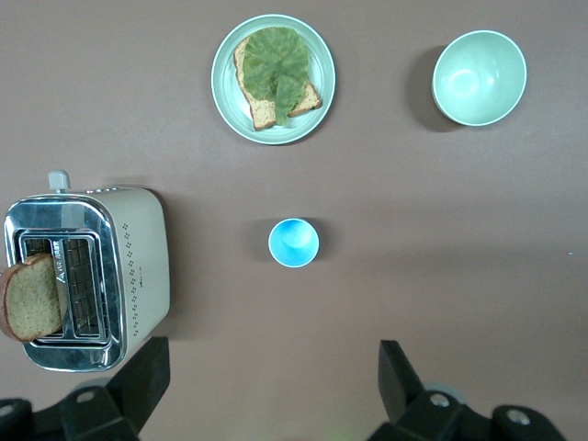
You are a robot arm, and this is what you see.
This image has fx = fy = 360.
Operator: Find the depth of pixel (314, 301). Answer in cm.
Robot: Approximately 64.9 centimetres.
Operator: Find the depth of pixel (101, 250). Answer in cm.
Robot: Approximately 46.6 centimetres.
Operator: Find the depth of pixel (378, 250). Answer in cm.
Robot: Approximately 62.7 centimetres.
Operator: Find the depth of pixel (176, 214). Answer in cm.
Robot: Approximately 63.4 centimetres.
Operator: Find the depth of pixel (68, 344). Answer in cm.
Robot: Approximately 49.5 centimetres.
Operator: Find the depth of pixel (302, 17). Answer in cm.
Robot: Approximately 57.0 centimetres.
